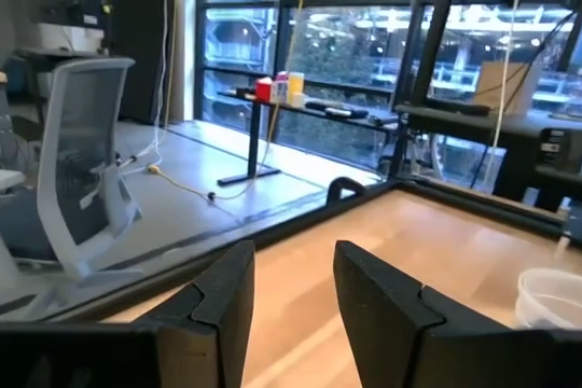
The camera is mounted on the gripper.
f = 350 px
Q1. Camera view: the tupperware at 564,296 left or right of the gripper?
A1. right

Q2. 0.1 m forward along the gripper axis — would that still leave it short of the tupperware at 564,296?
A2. yes

